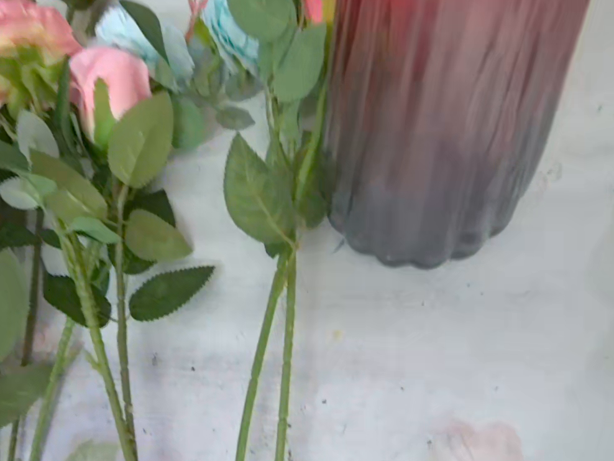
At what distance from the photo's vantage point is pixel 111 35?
0.271 meters

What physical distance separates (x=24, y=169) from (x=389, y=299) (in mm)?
226

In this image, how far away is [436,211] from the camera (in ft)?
0.648

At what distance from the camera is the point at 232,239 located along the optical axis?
277mm

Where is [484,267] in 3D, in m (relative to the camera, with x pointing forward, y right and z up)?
(0.250, 0.094, -0.021)

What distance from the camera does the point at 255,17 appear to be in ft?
0.883

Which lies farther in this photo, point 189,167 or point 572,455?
point 189,167

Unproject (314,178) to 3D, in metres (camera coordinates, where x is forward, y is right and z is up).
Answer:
(0.250, 0.002, 0.026)

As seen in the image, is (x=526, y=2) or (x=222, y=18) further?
(x=222, y=18)

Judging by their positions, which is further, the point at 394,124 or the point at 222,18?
the point at 222,18

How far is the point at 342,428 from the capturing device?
225 mm

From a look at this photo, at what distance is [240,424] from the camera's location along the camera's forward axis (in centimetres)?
21.6

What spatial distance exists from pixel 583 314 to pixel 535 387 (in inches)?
1.70

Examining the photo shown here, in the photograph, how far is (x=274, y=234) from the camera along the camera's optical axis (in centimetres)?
22.4

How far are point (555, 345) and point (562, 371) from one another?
0.012 m

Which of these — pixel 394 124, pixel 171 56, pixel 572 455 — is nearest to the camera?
pixel 394 124

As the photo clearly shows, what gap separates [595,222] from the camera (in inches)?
9.97

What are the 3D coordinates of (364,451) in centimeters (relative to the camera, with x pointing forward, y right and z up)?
(21.9, 2.9, -11.0)

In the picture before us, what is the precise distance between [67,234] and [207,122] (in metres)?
0.130

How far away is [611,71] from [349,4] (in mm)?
211

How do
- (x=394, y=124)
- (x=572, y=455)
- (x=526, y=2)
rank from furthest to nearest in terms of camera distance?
1. (x=572, y=455)
2. (x=394, y=124)
3. (x=526, y=2)

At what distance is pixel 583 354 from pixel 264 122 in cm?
22.7

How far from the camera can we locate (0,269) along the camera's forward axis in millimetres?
236
